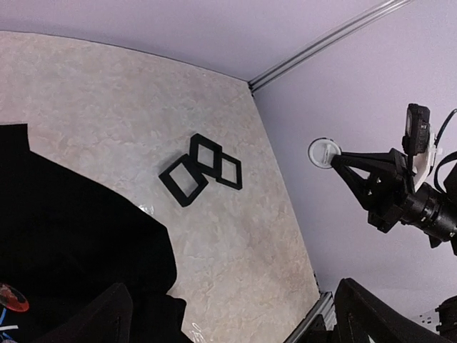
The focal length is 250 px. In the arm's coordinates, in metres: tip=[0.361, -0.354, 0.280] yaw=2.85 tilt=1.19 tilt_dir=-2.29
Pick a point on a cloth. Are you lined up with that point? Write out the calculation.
Cloth: pixel (75, 239)
Where the gripper would land if lowered straight down: (84, 292)
Error right in the picture: about -0.018 m
Error up in the picture: about 0.061 m
Picture right, in the arm's axes = (cos(yaw), sin(yaw)) = (cos(2.85), sin(2.85)) = (-0.958, 0.287)
Picture up, in the arm's axes = (-sin(yaw), cos(yaw)) = (-0.287, -0.958)
Move = error right * picture right + error up * picture up = -0.018 * (-0.958, 0.287) + 0.061 * (-0.287, -0.958) = (0.000, -0.064) m
Goal = tip + move = (0.361, -0.354) + (0.000, -0.064) = (0.361, -0.418) m
Distance to move = sqrt(0.000^2 + (-0.064)^2) = 0.064 m
Lined up (within 0.02 m)? 0.064 >= 0.02, so no
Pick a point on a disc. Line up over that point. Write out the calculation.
Disc: pixel (323, 149)
Where the gripper would land if lowered straight down: (84, 292)
Error right in the picture: about 0.168 m
Error up in the picture: about 0.171 m
Picture right, in the arm's axes = (cos(yaw), sin(yaw)) = (cos(2.85), sin(2.85)) = (-0.958, 0.287)
Picture up, in the arm's axes = (-sin(yaw), cos(yaw)) = (-0.287, -0.958)
Move = error right * picture right + error up * picture up = 0.168 * (-0.958, 0.287) + 0.171 * (-0.287, -0.958) = (-0.210, -0.116) m
Goal = tip + move = (0.361, -0.354) + (-0.210, -0.116) = (0.151, -0.470) m
Distance to move = sqrt((-0.210)^2 + (-0.116)^2) = 0.240 m
Lined up already (within 0.02 m)? 0.240 >= 0.02, so no
